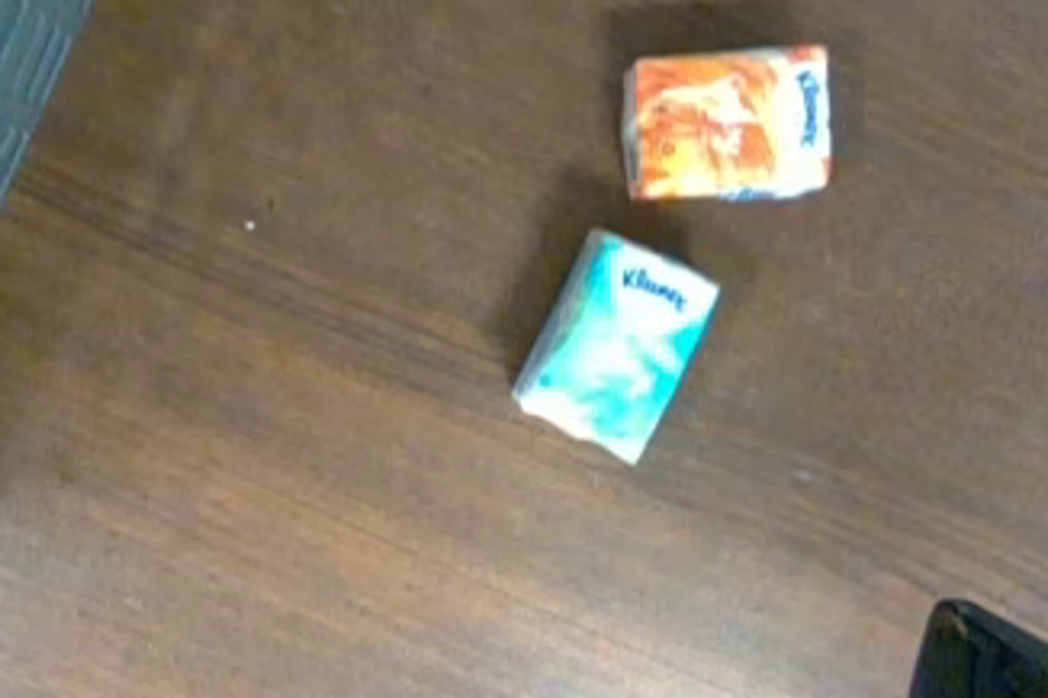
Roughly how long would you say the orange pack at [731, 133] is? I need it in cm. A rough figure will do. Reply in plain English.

Probably 8 cm.

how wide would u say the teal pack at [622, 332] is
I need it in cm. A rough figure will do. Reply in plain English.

About 5 cm across.

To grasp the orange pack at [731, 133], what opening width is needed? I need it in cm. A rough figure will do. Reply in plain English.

Probably around 5 cm.

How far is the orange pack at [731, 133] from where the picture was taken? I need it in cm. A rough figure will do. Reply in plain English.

Depth: 40 cm.

